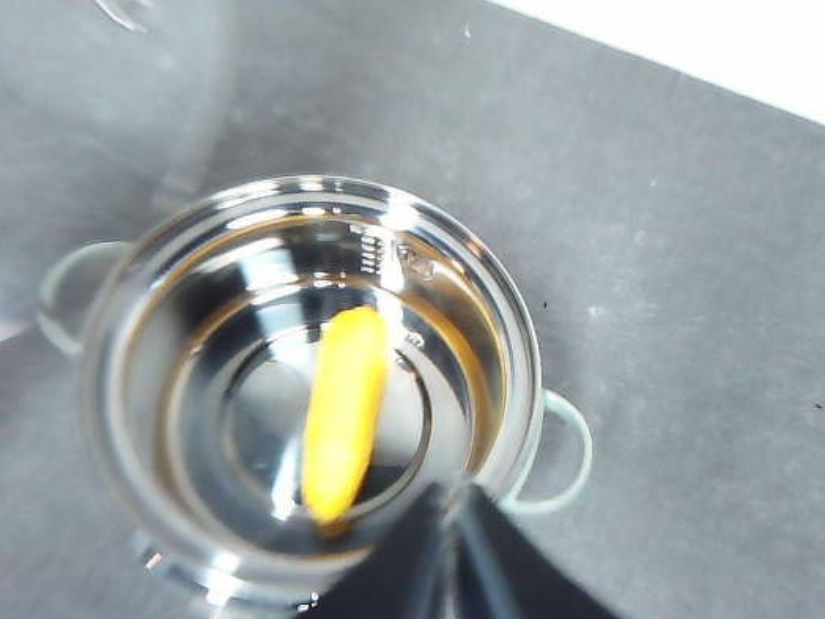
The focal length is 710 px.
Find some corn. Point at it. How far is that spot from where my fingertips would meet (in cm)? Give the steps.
Where the fingertips would meet: pixel (459, 496), depth ≈ 13.4 cm
Corn: pixel (347, 389), depth ≈ 43.9 cm
Ahead = object depth - fingertip depth = 43.9 - 13.4 = 30.5 cm
Right of the fingertips ≈ -7.0 cm
Down from the fingertips ≈ -0.7 cm
Distance = √(ahead² + right² + down²) = √(30.5² + (-7.0)² + (-0.7)²) = 31.3 cm
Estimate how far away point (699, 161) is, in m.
0.64
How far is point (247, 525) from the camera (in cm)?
43.5
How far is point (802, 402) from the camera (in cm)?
55.4
